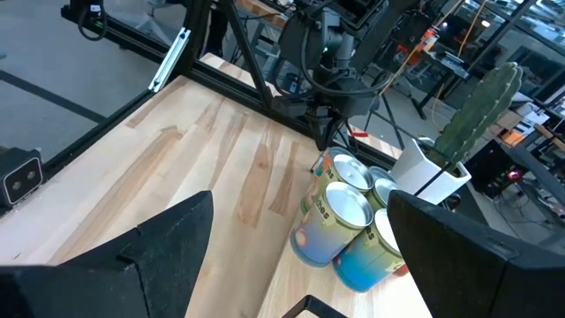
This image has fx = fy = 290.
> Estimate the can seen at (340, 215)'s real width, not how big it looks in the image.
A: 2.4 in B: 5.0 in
A
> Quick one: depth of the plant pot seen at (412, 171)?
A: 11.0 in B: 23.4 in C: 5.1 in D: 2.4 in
B
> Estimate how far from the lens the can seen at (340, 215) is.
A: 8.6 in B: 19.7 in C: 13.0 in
C
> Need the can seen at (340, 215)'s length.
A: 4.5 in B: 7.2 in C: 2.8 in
A
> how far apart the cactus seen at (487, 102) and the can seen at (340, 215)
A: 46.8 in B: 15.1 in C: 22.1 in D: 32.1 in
B
